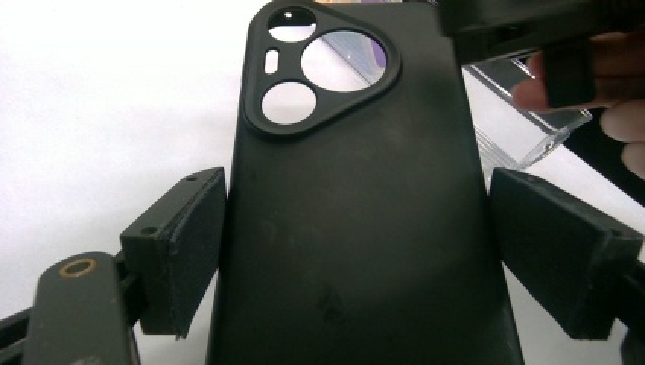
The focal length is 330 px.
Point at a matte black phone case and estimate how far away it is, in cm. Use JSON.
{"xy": [361, 279], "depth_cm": 7.8}
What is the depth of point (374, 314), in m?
0.075
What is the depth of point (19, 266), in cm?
12.6
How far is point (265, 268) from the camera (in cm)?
7.9
